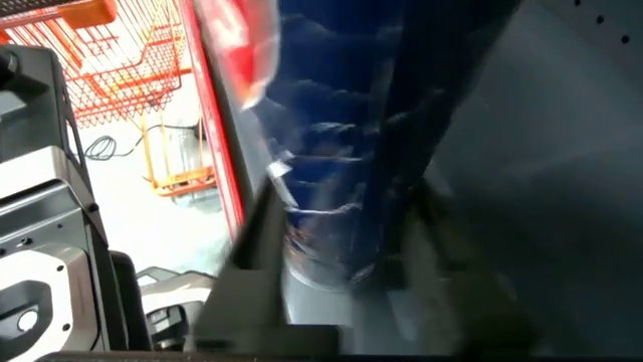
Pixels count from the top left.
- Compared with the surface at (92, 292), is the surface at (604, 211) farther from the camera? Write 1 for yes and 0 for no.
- 0
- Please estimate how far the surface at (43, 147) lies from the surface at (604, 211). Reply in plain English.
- About 21 inches.
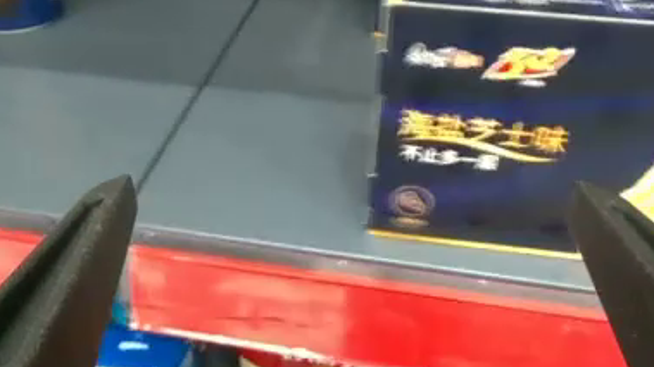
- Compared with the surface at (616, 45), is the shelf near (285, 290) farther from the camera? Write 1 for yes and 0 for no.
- 1
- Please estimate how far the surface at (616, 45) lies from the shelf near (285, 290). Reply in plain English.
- About 6 inches.
